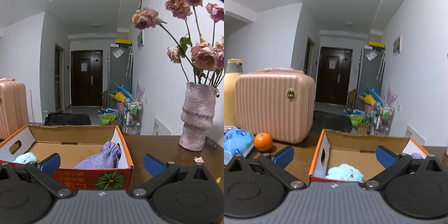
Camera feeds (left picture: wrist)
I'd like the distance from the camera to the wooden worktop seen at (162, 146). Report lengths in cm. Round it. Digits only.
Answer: 43
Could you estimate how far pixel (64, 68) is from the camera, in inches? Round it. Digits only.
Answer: 152
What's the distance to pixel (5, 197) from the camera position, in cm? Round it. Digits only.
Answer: 3
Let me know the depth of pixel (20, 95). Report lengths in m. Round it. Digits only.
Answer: 0.43
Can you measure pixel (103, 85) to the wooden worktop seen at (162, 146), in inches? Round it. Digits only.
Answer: 172
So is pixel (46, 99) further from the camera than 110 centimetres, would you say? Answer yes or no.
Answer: Yes
